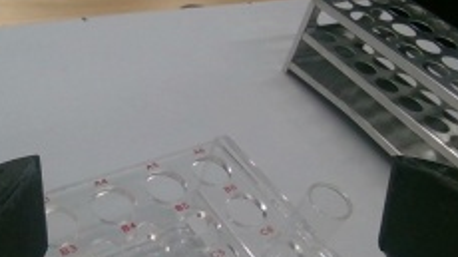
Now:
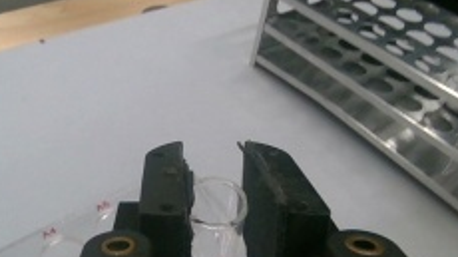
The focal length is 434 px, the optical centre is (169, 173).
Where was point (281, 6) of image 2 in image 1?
[324, 18]
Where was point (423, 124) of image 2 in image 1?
[449, 145]
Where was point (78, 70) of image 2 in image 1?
[117, 51]
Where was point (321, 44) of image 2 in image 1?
[356, 59]
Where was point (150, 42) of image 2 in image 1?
[188, 36]
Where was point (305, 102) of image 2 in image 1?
[332, 113]
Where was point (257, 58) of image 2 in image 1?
[291, 66]
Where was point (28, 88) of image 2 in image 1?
[68, 60]
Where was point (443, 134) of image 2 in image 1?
out of view
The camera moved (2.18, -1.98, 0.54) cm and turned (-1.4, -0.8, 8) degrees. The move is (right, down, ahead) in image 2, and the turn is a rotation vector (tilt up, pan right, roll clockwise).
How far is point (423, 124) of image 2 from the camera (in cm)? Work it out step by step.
Same point in image 1: (449, 145)
Lens distortion: small
Corrected for the turn = (449, 145) rotated by (1.4, 0.8, -8) degrees = (451, 94)
Disparity in y = 94 - 124 = -30 px
Pixels from centre = 94 - 173 = -79 px
Depth = (focal length * move down - pixels from centre * move ahead) / disparity = (434 * (-1.98) - (-79) * 0.54) / (-30) = (-859.32 - (-42.66)) / (-30) = -816.66 / (-30) = 27.2 cm
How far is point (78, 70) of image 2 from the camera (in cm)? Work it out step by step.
Same point in image 1: (117, 51)
Lens distortion: small
Corrected for the turn = (117, 51) rotated by (1.4, 0.8, -8) degrees = (105, 48)
Disparity in x = 105 - 78 = 27 px
Pixels from centre = 105 - 169 = -64 px
Depth = (focal length * move right - pixels from centre * move ahead) / disparity = (434 * 2.18 - (-64) * 0.54) / 27 = (946.12 - (-34.56)) / 27 = 980.68 / 27 = 36.3 cm
